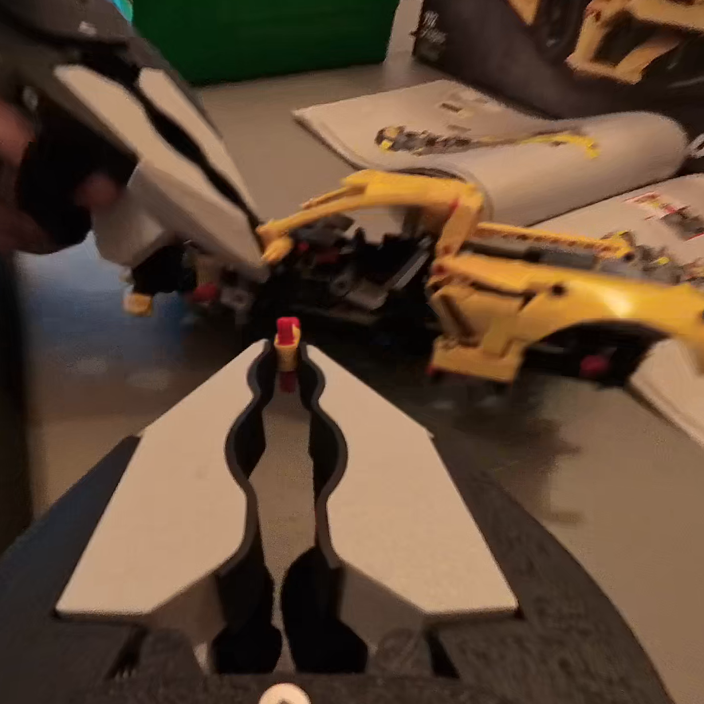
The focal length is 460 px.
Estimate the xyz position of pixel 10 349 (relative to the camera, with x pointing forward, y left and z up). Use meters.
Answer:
(0.220, 0.181, 0.001)

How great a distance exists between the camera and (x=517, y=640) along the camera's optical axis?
2.37 inches

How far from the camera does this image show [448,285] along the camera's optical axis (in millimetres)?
175

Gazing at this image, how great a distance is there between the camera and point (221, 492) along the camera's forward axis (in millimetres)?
78

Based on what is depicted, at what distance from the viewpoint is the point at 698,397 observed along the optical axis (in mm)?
259

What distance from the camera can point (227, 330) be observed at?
0.854ft

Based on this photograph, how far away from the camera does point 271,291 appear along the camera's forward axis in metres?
0.209

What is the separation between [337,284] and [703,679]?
0.197 meters

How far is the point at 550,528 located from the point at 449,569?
0.153 meters

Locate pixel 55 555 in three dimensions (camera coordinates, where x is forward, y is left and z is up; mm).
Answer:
(63, 46, -31)

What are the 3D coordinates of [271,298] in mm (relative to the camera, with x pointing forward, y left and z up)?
(209, 39, 24)

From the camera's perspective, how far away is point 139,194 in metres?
0.170

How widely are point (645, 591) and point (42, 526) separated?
0.210 m

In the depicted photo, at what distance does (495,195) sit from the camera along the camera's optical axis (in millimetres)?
315

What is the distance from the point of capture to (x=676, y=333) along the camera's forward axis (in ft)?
0.544
